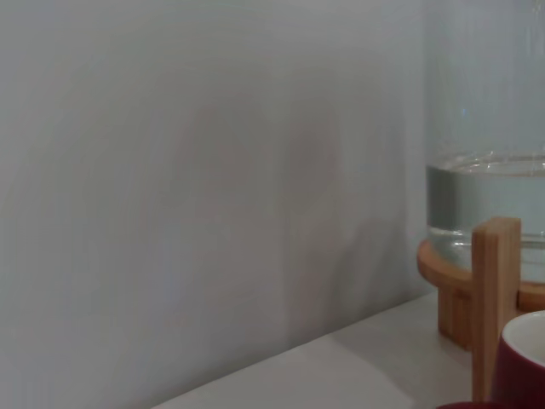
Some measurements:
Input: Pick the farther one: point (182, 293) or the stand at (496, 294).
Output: point (182, 293)
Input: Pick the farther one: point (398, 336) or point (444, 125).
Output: point (444, 125)
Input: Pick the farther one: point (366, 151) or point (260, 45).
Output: point (366, 151)
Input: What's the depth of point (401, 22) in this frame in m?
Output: around 0.505 m
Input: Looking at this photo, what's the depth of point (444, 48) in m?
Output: around 0.524 m
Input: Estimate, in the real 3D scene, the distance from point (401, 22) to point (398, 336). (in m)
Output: around 0.298 m
